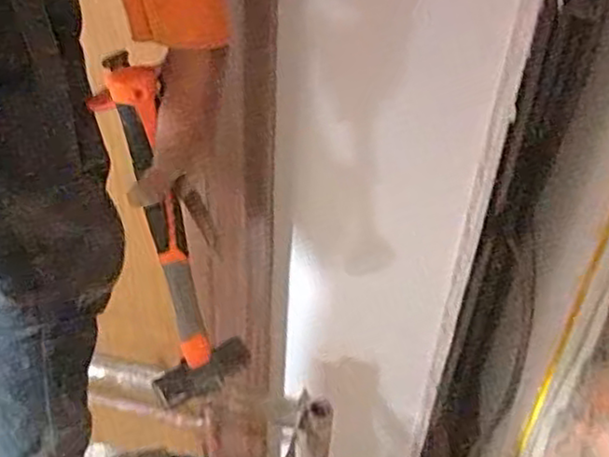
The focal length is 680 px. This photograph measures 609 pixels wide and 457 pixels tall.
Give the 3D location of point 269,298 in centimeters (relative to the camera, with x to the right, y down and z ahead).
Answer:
(-6.4, 12.7, 121.5)

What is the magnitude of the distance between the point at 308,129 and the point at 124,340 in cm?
61.7

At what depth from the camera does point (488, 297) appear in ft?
4.673

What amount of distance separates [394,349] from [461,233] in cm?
27.7

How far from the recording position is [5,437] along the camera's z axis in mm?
768

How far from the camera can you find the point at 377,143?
988 millimetres

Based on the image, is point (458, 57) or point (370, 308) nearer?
point (458, 57)

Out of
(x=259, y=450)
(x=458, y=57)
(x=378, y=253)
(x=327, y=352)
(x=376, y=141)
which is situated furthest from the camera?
(x=259, y=450)

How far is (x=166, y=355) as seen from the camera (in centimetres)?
145.2

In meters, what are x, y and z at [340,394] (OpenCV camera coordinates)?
(0.069, 0.315, 1.289)

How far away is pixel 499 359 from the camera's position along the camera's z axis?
1.341 meters

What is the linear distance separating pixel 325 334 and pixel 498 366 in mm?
376

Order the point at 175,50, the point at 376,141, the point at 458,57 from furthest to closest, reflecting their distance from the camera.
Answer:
the point at 376,141
the point at 458,57
the point at 175,50

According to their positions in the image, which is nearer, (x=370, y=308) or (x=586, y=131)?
(x=586, y=131)

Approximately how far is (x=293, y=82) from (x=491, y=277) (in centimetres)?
66.7

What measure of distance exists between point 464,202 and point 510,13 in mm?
281

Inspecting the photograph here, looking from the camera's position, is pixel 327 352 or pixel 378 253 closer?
pixel 378 253

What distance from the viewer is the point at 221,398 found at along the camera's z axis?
1108 mm

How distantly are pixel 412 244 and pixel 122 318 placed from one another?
1.881ft

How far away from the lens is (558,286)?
1083mm

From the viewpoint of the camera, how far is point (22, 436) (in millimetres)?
767

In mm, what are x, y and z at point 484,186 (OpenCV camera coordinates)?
(257, -59, 972)

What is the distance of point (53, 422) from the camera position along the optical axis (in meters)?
0.764
